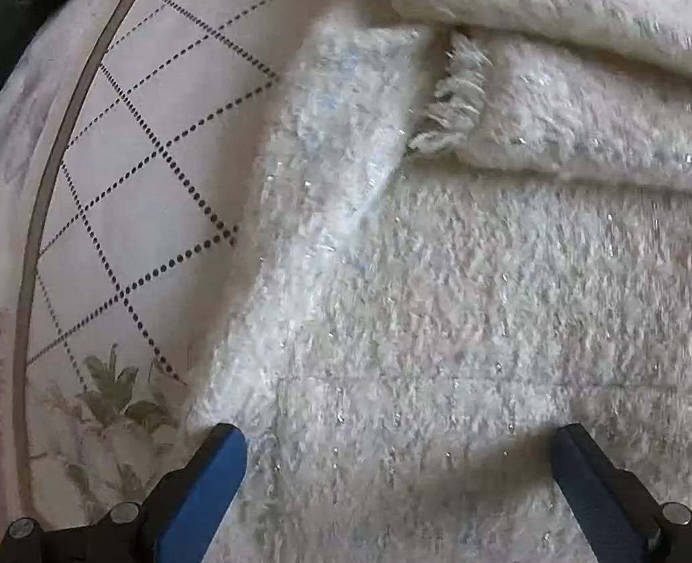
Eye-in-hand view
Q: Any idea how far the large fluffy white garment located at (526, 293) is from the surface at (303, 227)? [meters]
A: ~0.061 m
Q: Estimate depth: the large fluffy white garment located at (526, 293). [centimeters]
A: ~10.0 cm
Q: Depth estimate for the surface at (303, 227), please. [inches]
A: ~4.2 in
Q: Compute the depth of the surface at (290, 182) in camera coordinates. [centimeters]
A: ~10.8 cm
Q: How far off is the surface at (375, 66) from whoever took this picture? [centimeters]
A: ~10.7 cm
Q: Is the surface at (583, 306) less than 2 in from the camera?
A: no
